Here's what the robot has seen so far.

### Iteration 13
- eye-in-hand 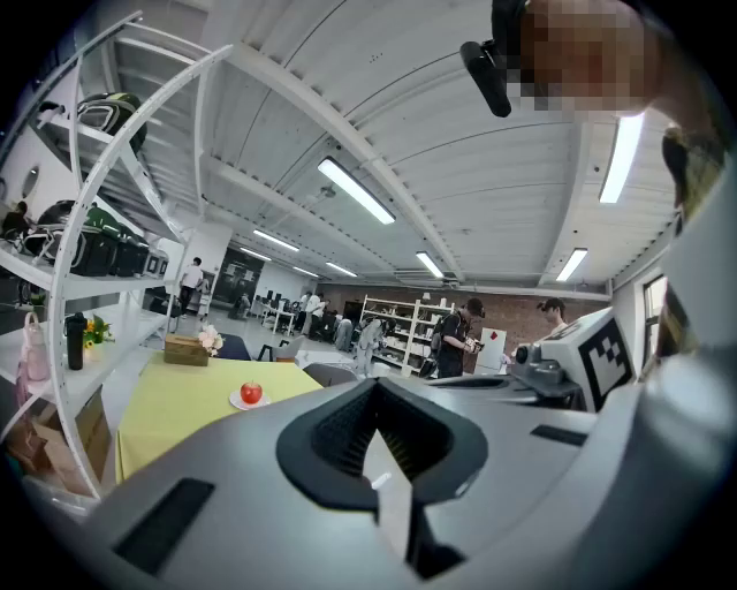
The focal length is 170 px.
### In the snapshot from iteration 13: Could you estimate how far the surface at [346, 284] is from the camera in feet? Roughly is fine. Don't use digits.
Twenty-one feet

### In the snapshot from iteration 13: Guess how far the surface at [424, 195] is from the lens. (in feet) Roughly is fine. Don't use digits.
Seven feet


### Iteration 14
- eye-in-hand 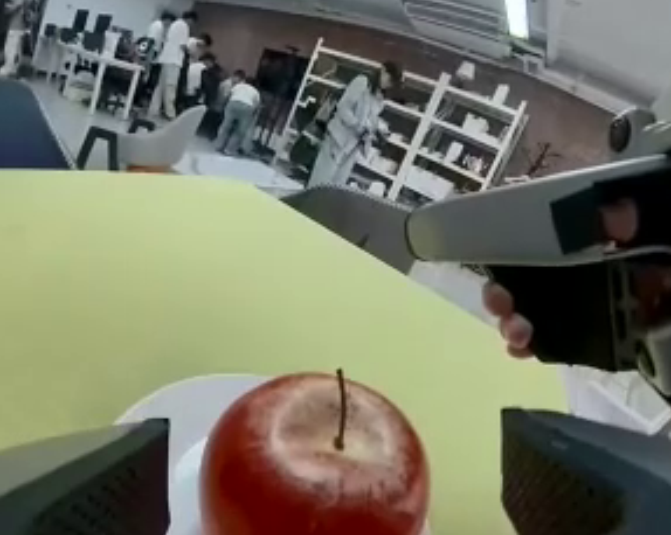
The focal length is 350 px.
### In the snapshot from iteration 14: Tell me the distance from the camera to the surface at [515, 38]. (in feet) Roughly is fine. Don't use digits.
Eleven feet

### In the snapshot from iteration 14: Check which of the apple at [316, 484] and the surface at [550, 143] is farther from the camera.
The surface at [550, 143]

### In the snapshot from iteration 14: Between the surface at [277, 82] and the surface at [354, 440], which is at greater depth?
The surface at [277, 82]

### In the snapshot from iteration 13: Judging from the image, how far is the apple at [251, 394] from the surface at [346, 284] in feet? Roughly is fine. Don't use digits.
Twenty feet

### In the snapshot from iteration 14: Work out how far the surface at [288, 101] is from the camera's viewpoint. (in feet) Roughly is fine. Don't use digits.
Sixteen feet

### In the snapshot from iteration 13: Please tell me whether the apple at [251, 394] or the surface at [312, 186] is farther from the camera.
The surface at [312, 186]

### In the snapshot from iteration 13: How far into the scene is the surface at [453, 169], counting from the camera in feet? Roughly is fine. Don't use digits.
Five feet

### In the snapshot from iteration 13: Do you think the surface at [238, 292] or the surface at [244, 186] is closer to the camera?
The surface at [244, 186]

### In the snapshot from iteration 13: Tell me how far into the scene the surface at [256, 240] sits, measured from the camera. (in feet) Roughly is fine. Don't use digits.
Sixteen feet

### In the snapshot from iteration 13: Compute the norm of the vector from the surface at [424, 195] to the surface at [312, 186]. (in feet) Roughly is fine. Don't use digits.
Six feet

